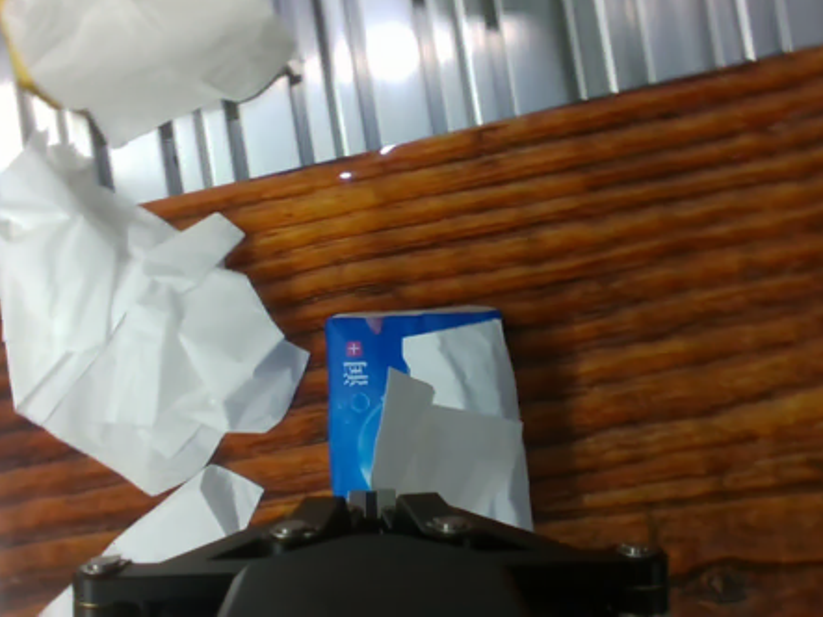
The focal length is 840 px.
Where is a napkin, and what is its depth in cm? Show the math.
Pixel: (155, 365)
Opposite edges: (57, 435), (182, 231)
Size in pixels = √((182 - 57)² + (435 - 231)²) = 239 px
Actual size ≈ 13.7 cm
Distance = focal length · actual size / size in pixels = 840 · 13.7 / 239 = 48.2 cm
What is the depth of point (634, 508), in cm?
47.3
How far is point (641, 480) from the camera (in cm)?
47.3
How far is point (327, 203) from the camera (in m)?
0.485
